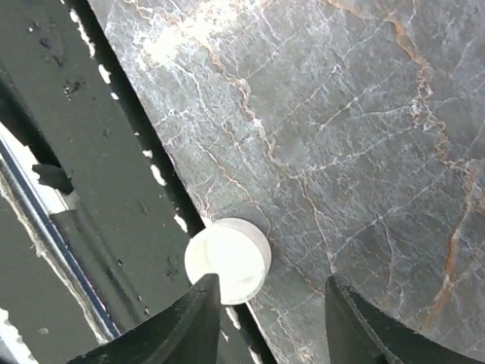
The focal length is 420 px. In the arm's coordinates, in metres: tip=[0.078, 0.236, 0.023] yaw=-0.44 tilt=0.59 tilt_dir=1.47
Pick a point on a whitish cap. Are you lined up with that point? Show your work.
Whitish cap: at (229, 257)
Where the gripper would land: (282, 263)
Error right in the image ≈ -0.015 m
Error up in the image ≈ 0.007 m
Image right, in the arm's axes = (cos(yaw), sin(yaw)) = (cos(-0.44), sin(-0.44)) = (0.905, -0.426)
Image up, in the arm's axes = (-sin(yaw), cos(yaw)) = (0.426, 0.905)
Move = error right × image right + error up × image up = -0.015 × (0.905, -0.426) + 0.007 × (0.426, 0.905) = (-0.011, 0.013) m
New position = tip + move = (0.078, 0.236) + (-0.011, 0.013) = (0.067, 0.249) m
Distance to move = √((-0.011)² + 0.013²) = 0.017 m
Lined up (within 0.02 m)? 0.017 < 0.02, so yes
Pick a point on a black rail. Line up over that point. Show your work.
Black rail: at (61, 195)
Where the gripper would land: (282, 263)
Error right in the image ≈ -0.095 m
Error up in the image ≈ 0.023 m
Image right, in the arm's axes = (cos(yaw), sin(yaw)) = (cos(-0.44), sin(-0.44)) = (0.905, -0.426)
Image up, in the arm's axes = (-sin(yaw), cos(yaw)) = (0.426, 0.905)
Move = error right × image right + error up × image up = -0.095 × (0.905, -0.426) + 0.023 × (0.426, 0.905) = (-0.076, 0.061) m
New position = tip + move = (0.078, 0.236) + (-0.076, 0.061) = (0.002, 0.297) m
Distance to move = √((-0.076)² + 0.061²) = 0.097 m
Lined up to begin with (within 0.02 m)? 0.097 ≥ 0.02, so no
